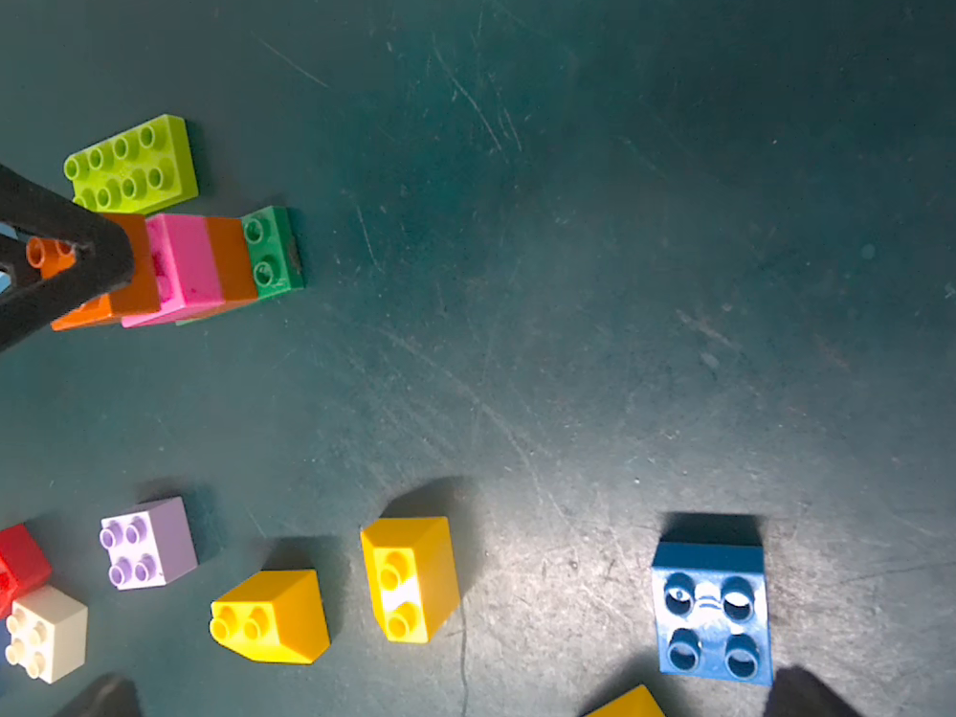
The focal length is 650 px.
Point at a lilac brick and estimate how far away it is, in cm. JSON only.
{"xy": [147, 540], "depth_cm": 28.6}
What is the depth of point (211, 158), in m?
0.27
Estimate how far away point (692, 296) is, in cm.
20.2
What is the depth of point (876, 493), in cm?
18.7
